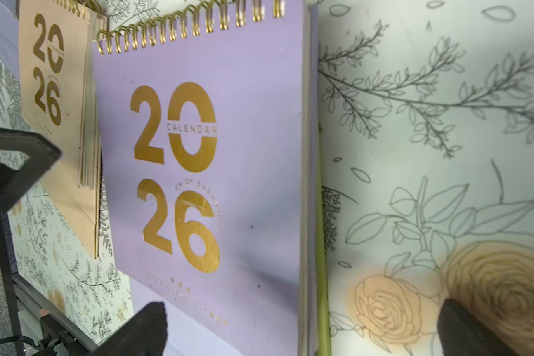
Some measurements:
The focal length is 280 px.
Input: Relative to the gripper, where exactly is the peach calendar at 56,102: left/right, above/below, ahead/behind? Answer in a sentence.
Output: The fingertips will meet the peach calendar at 56,102 after a gripper-frame move of 8.4 inches to the left, 0.8 inches up and 6.9 inches forward.
